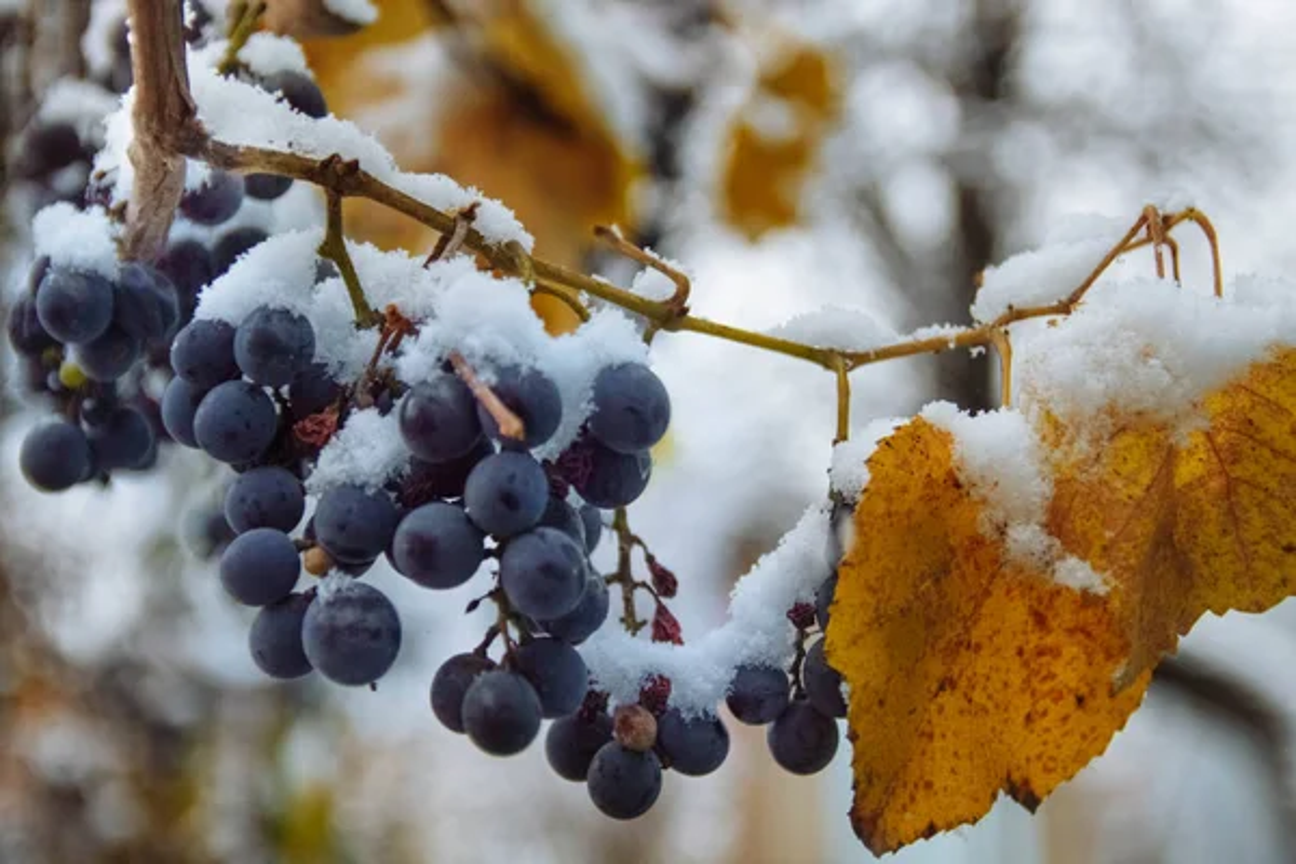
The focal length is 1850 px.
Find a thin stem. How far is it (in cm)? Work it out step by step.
Position in the image: (346, 264)
Edge pixels: (329, 193), (368, 327)
Span in the image = √((368 − 329)² + (327 − 193)²) = 140 px
True span ≈ 2.2 cm
Depth = focal length × true span / span in the image = 1850 × 2.2 / 140 = 29.1 cm
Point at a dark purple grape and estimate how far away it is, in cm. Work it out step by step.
Position in the image: (353, 633)
Edge pixels: (353, 579), (353, 685)
Span in the image = 685 − 579 = 106 px
True span ≈ 1.6 cm
Depth = focal length × true span / span in the image = 1850 × 1.6 / 106 = 27.9 cm
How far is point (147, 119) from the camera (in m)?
0.279
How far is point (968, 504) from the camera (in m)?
0.299
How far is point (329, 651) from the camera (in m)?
0.273
